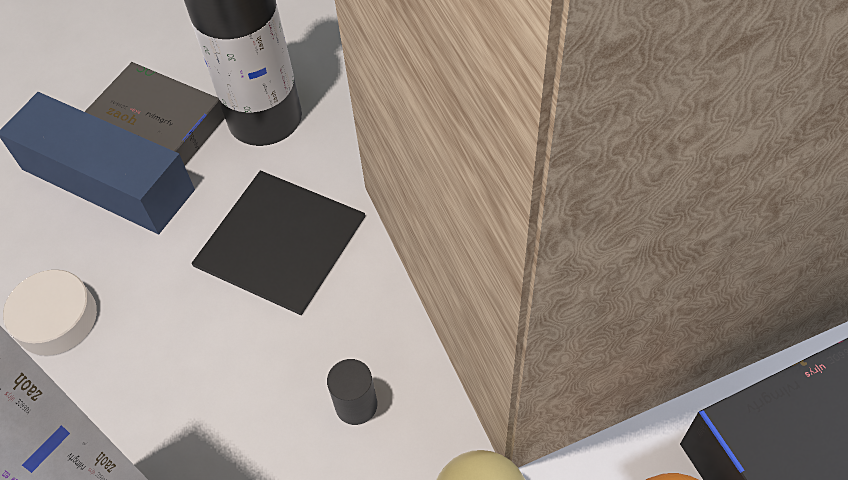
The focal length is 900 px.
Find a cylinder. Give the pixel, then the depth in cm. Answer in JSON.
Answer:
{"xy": [49, 312], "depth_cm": 60.8}

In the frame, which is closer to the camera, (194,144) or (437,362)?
(437,362)

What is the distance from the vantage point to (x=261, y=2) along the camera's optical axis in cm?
59.8

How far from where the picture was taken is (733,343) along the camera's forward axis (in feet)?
1.76

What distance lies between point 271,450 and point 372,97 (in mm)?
232

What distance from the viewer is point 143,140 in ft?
2.15

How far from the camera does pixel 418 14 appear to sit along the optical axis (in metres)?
0.36

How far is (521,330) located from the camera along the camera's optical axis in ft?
1.31

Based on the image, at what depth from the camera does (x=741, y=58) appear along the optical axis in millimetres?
291

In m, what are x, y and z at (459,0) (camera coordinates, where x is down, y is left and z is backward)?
(-0.082, -0.012, -0.309)

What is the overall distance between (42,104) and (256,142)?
0.526 ft

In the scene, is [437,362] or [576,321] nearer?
[576,321]

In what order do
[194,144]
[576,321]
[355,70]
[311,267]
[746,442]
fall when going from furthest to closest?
1. [194,144]
2. [311,267]
3. [355,70]
4. [746,442]
5. [576,321]

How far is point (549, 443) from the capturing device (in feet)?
1.79

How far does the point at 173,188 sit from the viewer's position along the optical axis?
657 mm

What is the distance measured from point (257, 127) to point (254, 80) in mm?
51

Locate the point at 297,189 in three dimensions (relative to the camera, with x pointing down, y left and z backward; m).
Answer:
(-0.038, 0.095, -0.675)

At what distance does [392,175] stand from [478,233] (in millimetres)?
160

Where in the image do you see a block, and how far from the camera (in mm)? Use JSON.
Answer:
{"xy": [98, 161], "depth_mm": 646}
